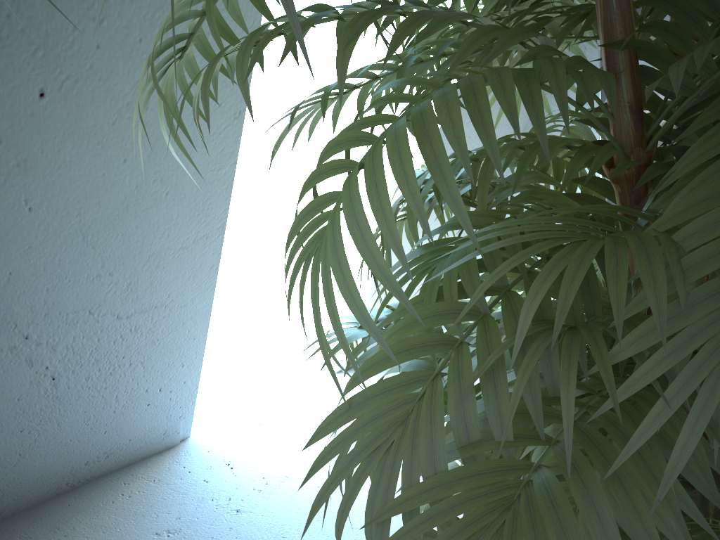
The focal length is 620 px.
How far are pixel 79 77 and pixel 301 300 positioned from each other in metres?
0.86

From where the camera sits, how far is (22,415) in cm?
166

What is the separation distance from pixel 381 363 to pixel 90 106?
0.96 meters

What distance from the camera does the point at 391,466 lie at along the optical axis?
1.21ft

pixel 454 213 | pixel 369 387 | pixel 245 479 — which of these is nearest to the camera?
pixel 454 213

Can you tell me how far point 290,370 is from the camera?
2.75 m

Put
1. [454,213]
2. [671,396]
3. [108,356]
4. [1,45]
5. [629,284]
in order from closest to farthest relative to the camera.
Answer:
[671,396]
[454,213]
[629,284]
[1,45]
[108,356]

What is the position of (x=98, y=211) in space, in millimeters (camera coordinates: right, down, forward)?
(-552, -122, 1314)

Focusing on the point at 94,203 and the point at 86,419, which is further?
the point at 86,419

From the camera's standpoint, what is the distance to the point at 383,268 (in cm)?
36

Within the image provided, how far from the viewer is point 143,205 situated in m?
1.37

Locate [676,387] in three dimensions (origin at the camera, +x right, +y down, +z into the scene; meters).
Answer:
(0.16, 0.06, 0.31)

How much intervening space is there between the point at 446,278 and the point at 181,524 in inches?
68.1

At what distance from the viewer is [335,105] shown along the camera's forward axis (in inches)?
27.3

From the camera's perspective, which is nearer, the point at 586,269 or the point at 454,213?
the point at 586,269

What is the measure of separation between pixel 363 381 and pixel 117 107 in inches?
38.7

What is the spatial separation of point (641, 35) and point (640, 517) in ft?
1.28

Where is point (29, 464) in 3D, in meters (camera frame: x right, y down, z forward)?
(-0.98, 0.58, 1.85)

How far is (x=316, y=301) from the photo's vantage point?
40cm

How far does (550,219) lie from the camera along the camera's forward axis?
393 mm

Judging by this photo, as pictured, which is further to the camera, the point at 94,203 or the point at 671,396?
the point at 94,203

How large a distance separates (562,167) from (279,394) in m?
2.08

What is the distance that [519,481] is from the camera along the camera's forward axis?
342mm
